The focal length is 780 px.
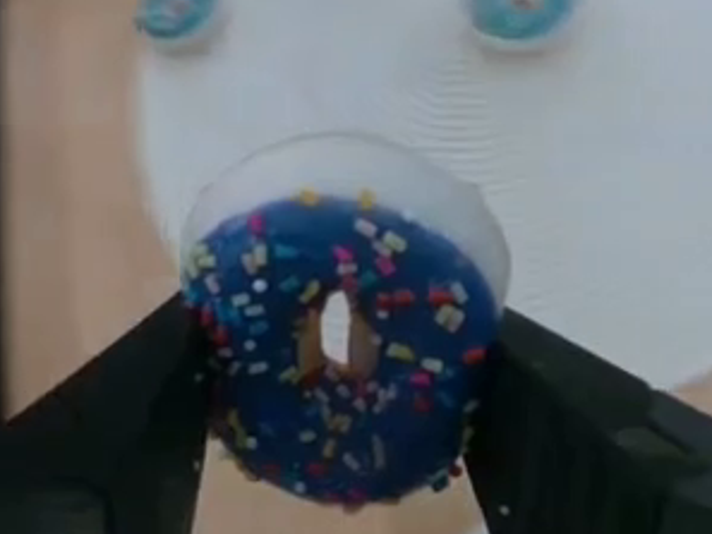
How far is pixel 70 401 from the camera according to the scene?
0.071 meters

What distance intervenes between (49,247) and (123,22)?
0.484 feet

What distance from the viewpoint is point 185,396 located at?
89 mm

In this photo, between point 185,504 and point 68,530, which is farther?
point 185,504

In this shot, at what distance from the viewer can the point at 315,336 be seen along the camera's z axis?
9.7 centimetres

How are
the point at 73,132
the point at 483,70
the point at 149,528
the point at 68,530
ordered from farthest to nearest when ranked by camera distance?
1. the point at 73,132
2. the point at 483,70
3. the point at 149,528
4. the point at 68,530

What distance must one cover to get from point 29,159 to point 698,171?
354 millimetres

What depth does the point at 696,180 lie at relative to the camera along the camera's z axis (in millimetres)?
339

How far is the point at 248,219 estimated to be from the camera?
0.304ft

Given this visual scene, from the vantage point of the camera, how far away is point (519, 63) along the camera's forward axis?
0.375m

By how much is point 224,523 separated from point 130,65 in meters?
0.263

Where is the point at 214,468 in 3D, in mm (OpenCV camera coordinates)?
(-66, 92, 356)

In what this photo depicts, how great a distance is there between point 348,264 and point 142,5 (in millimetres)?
385

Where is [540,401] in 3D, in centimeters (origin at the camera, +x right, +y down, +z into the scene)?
(1.8, 1.3, 8.2)

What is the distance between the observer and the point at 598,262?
34.0 centimetres

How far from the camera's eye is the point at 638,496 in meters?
0.067

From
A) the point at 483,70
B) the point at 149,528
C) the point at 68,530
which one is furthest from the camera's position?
the point at 483,70

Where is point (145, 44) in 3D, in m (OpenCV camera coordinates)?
(-0.126, -0.133, 0.442)

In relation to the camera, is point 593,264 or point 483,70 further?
point 483,70

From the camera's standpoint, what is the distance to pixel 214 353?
99 mm

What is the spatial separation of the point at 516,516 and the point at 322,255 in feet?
0.117

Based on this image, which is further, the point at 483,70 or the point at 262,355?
the point at 483,70

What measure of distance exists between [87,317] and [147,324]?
0.330 metres
